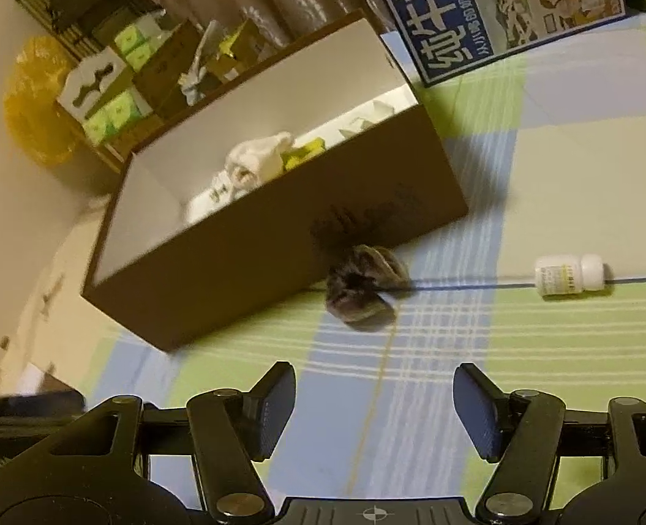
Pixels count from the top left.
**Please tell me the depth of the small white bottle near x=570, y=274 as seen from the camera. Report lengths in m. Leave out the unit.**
0.261

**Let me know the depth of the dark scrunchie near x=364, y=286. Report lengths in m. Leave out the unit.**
0.349

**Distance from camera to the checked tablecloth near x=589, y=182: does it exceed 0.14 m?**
Yes

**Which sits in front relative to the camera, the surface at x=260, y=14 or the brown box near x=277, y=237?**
brown box near x=277, y=237

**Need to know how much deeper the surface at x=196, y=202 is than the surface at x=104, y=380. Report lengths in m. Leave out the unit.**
0.104

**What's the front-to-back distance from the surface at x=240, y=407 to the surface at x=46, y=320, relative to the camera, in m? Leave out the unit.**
1.206

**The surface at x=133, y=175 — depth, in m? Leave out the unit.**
0.515

